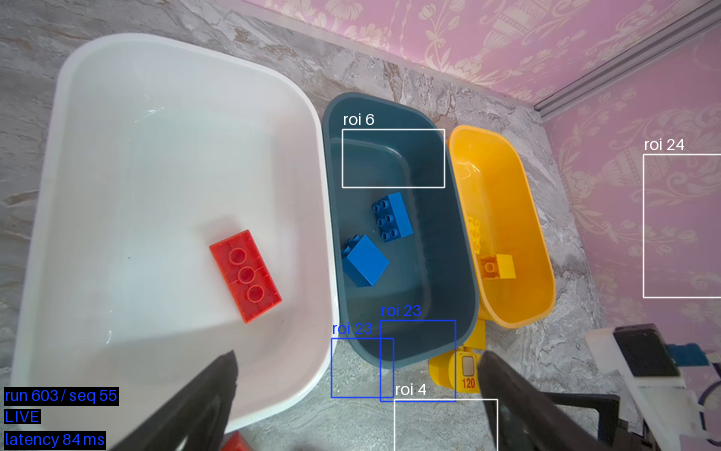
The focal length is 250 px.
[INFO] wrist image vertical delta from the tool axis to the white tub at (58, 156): 0.055 m up.
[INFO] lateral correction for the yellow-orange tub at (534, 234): Right.
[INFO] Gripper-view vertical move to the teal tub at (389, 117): Up.
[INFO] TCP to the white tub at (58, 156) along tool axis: 0.079 m.
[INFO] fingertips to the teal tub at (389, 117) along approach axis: 0.251 m.
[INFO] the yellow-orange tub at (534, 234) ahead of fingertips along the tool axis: 0.258 m.
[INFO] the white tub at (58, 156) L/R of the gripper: Left.
